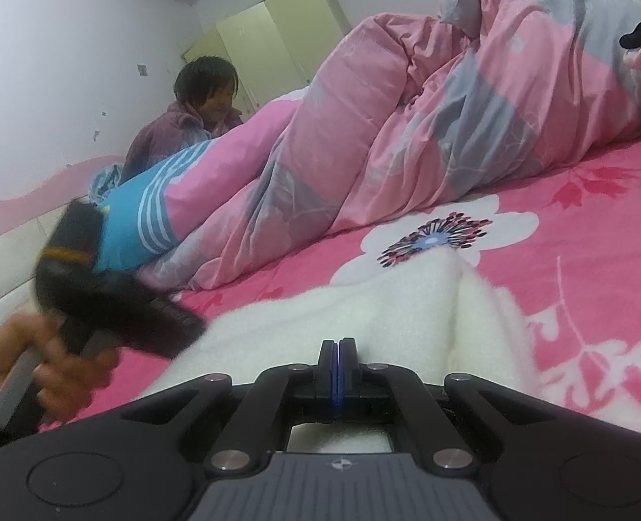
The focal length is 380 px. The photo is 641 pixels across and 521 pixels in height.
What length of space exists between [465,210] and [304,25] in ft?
6.753

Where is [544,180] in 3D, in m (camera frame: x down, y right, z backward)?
(-0.100, 0.279, -0.410)

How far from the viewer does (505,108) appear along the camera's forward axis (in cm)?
41.0

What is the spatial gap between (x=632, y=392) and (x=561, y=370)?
0.040m

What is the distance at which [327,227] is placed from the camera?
605mm

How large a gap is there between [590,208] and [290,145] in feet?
1.433

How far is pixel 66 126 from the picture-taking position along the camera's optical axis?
1.375 meters

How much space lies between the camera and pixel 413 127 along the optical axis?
1.605ft

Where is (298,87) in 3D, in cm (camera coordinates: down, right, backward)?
(-103.7, -14.4, -212.9)

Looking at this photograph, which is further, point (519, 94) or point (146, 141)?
point (146, 141)

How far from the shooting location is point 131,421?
64 mm

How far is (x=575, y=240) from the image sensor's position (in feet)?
0.839

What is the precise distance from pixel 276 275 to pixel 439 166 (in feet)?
0.933

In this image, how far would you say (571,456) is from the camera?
4.9cm

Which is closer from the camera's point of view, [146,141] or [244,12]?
[146,141]

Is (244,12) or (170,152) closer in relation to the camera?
(170,152)

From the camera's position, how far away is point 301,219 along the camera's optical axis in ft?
1.952

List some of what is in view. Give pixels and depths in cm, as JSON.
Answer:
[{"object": "crumpled duvet", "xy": [447, 113], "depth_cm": 45.4}]
